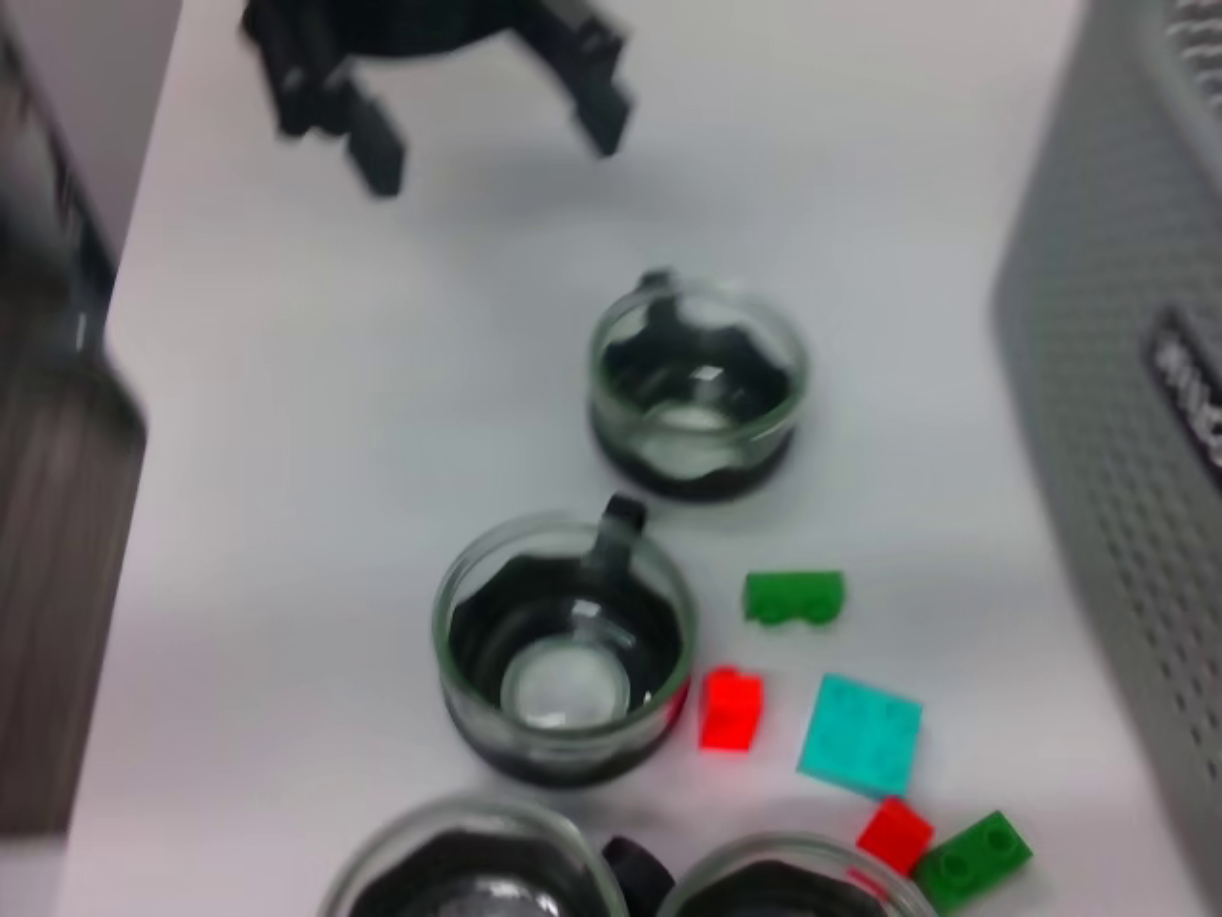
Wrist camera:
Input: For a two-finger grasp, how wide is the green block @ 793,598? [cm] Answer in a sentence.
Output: The span of the green block @ 793,598 from edge to edge is 1.6 centimeters.
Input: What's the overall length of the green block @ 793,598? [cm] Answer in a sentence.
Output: End to end, the green block @ 793,598 spans about 3.3 centimeters.
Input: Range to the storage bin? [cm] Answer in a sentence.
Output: The image puts the storage bin at a depth of 33.9 centimeters.
